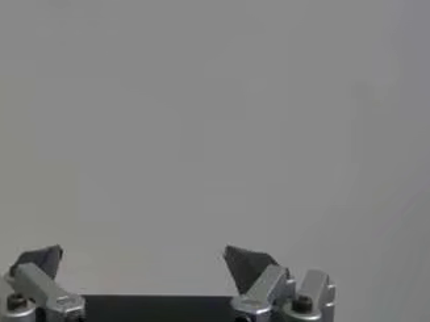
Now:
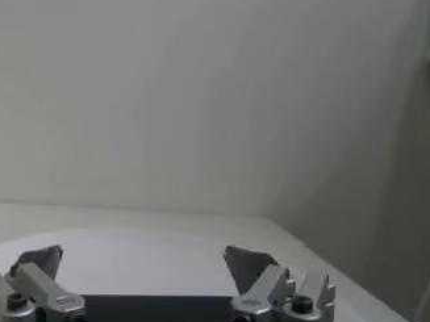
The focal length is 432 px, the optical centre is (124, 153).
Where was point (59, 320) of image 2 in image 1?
on the gripper
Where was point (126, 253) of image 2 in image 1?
out of view
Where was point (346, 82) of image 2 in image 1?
out of view
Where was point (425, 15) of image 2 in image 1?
out of view
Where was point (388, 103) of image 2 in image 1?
out of view
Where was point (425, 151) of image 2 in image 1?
out of view
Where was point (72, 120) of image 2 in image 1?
out of view
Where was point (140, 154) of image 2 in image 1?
out of view
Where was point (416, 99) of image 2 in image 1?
out of view
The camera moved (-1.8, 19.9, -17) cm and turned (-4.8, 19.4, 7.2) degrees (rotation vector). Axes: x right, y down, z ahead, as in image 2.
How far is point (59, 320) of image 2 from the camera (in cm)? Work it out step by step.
In image 1: it moves with the camera, so can't triangulate
Depth ≈ 14.1 cm
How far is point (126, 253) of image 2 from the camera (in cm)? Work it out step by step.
In image 1: out of view, so can't triangulate
Depth ≈ 44.8 cm
